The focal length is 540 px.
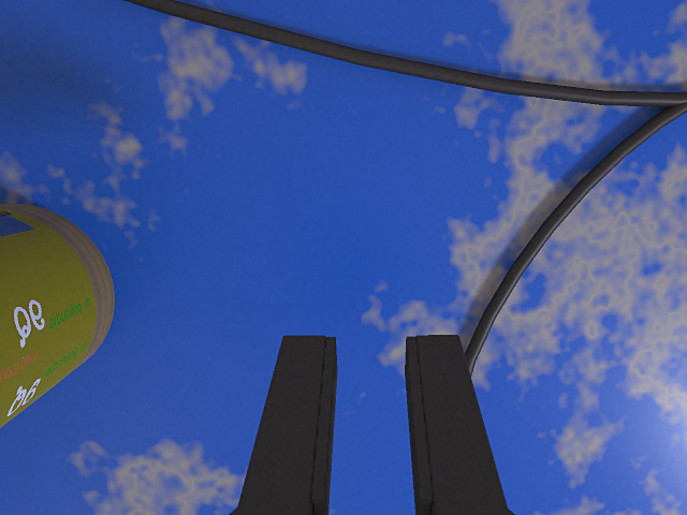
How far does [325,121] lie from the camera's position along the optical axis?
187mm

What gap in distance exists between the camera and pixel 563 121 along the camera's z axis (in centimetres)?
18.6

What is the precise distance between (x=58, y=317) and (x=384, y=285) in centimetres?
10.5

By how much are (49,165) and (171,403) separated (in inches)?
3.75

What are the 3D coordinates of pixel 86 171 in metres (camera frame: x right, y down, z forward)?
(-0.089, -0.030, 0.191)

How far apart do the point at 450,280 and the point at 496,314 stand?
0.021 metres

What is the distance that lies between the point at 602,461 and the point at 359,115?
0.532 feet

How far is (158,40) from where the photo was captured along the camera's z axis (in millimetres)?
183

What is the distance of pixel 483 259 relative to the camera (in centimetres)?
19.5

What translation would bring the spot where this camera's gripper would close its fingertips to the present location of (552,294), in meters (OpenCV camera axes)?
(0.070, -0.008, 0.074)

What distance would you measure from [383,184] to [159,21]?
92 mm

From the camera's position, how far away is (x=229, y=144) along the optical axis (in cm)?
18.9

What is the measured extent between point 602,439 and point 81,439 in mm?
200

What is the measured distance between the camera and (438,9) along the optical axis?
7.09 inches

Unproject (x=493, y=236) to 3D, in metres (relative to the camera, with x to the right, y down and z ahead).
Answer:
(0.054, -0.008, 0.194)

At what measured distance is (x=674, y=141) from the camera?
0.187 metres

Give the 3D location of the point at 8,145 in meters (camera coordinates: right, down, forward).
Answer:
(-0.114, -0.038, 0.189)

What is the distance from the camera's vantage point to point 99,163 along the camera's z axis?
190 mm

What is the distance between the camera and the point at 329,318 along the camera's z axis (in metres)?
0.200
